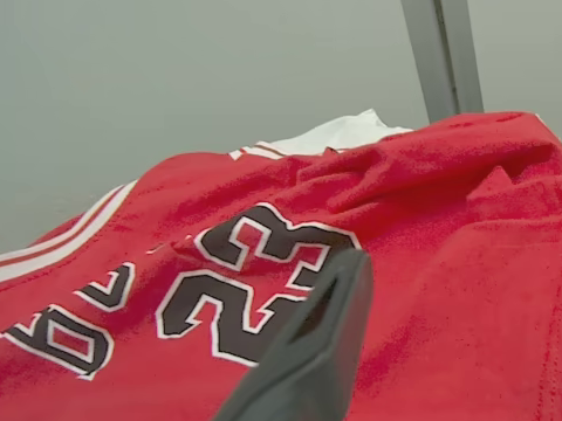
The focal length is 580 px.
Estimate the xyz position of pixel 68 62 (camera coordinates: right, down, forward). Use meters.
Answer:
(-0.285, -0.207, 0.932)

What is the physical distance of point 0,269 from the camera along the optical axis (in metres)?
0.415

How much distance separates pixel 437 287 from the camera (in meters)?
0.241

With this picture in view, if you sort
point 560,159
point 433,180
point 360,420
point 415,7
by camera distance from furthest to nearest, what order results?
point 415,7 > point 433,180 > point 560,159 > point 360,420

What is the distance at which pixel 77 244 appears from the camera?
0.415 meters

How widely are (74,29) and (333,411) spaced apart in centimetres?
89.6

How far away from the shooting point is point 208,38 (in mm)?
815

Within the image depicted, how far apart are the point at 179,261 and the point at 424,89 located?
50.4 centimetres

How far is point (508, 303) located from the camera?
0.736 ft

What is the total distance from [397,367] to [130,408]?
4.49 inches

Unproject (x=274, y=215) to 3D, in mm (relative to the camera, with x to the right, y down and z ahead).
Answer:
(-2, 3, 314)

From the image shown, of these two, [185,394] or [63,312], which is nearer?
[185,394]

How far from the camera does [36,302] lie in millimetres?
378

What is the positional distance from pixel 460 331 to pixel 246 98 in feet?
2.154

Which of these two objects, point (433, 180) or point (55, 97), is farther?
point (55, 97)

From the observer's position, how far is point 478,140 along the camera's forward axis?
0.922ft

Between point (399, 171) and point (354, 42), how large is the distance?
0.482 meters

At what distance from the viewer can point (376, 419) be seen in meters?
0.218

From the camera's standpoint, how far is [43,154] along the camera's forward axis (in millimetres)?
1051

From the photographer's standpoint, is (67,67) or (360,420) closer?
(360,420)

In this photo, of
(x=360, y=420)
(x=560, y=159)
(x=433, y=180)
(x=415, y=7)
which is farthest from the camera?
(x=415, y=7)

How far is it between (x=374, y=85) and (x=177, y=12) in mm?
268

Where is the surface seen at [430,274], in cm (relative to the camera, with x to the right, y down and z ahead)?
(6.3, 2.8, 24.6)
